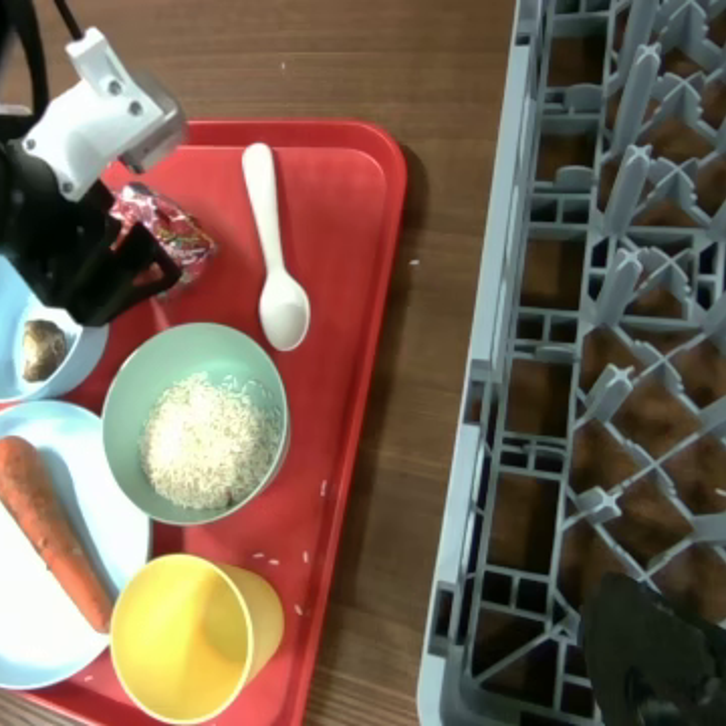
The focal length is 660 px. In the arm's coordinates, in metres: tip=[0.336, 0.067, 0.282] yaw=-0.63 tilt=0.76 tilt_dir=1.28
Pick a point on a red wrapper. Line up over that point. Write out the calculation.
Red wrapper: pixel (172, 218)
Going straight down, the gripper lands at: (429, 565)
Error right in the picture ~ -0.154 m
Error up in the picture ~ 0.221 m
Picture right, in the arm's axes = (cos(yaw), sin(yaw)) = (cos(-0.63), sin(-0.63)) = (0.808, -0.589)
Picture up, in the arm's axes = (-sin(yaw), cos(yaw)) = (0.589, 0.808)
Move = error right * picture right + error up * picture up = -0.154 * (0.808, -0.589) + 0.221 * (0.589, 0.808) = (0.006, 0.269) m
New position = tip + move = (0.336, 0.067) + (0.006, 0.269) = (0.342, 0.336) m
Distance to move = sqrt(0.006**2 + 0.269**2) = 0.269 m
Already lined up (within 0.02 m)? 0.269 >= 0.02, so no
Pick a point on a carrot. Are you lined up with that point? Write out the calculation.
Carrot: pixel (17, 470)
Going straight down, the gripper lands at: (429, 565)
Error right in the picture ~ -0.257 m
Error up in the picture ~ 0.055 m
Picture right, in the arm's axes = (cos(yaw), sin(yaw)) = (cos(-0.63), sin(-0.63)) = (0.808, -0.589)
Picture up, in the arm's axes = (-sin(yaw), cos(yaw)) = (0.589, 0.808)
Move = error right * picture right + error up * picture up = -0.257 * (0.808, -0.589) + 0.055 * (0.589, 0.808) = (-0.175, 0.196) m
New position = tip + move = (0.336, 0.067) + (-0.175, 0.196) = (0.161, 0.263) m
Distance to move = sqrt((-0.175)**2 + 0.196**2) = 0.263 m
Lined up (within 0.02 m)? 0.263 >= 0.02, so no
